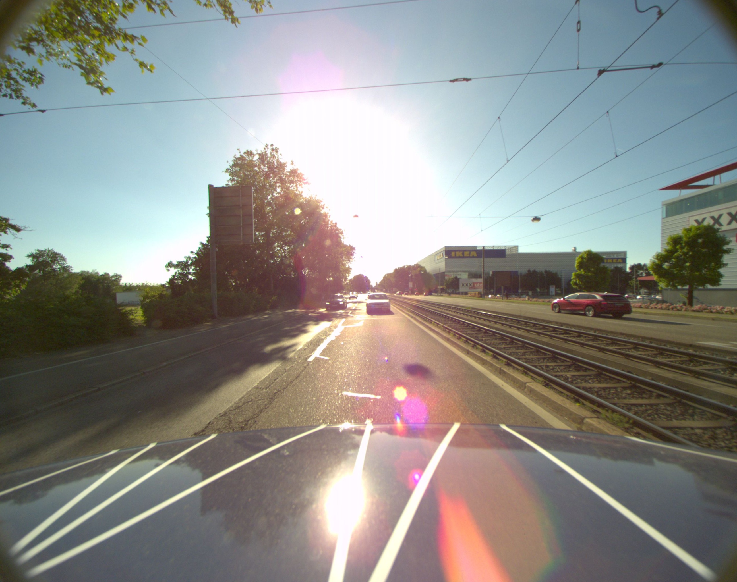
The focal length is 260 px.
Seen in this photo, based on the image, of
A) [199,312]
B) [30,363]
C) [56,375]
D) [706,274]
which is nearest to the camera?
[56,375]

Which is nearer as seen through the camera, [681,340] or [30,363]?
[30,363]

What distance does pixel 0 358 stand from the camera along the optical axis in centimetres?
627

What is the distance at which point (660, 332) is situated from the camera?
425 inches

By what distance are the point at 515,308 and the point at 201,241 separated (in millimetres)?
30140

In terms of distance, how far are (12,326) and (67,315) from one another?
1.05 meters

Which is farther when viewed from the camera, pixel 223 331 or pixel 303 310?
pixel 303 310

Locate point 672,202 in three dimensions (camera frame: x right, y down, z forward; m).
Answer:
(71.47, -21.65, 61.12)

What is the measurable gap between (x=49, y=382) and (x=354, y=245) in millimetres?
61816

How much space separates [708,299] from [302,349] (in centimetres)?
8766

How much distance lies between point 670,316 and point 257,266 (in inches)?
1321

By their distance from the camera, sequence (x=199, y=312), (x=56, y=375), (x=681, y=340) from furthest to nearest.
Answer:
(x=199, y=312) > (x=681, y=340) > (x=56, y=375)

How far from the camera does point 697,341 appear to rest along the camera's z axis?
8943mm

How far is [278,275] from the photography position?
1251 inches

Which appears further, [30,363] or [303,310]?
[303,310]

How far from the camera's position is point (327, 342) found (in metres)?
8.56

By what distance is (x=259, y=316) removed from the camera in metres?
17.3

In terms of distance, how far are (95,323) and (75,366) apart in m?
2.85

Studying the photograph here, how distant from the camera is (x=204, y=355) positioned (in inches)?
284

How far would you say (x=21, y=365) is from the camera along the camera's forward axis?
6.24 m

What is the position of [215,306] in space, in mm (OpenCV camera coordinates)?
(-9089, 736, 15185)

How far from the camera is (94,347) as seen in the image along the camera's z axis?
7.86 metres

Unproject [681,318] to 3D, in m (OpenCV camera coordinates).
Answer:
(19.86, 1.55, 16.49)
